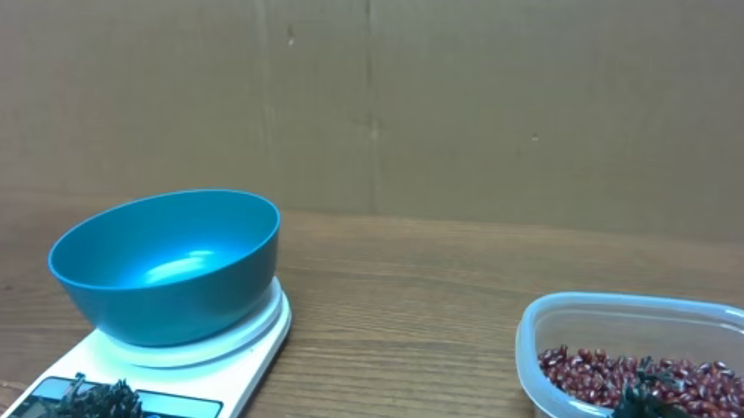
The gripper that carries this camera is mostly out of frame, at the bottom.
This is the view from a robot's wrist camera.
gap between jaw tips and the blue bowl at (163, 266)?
About 15.6 in.

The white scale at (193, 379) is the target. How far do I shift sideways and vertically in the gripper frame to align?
Left by 5.1 in and down by 6.4 in.

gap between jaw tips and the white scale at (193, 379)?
About 11.2 in.

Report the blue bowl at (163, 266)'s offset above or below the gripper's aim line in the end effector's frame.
Down by 5.5 in.

